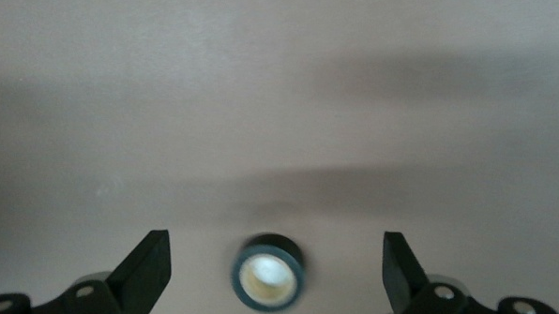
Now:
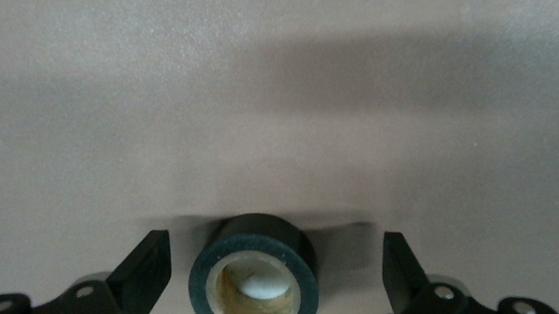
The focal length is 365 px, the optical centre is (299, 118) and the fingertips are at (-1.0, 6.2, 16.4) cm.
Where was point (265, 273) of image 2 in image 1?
[273, 267]
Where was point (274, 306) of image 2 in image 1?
[277, 286]
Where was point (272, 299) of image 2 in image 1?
[276, 282]
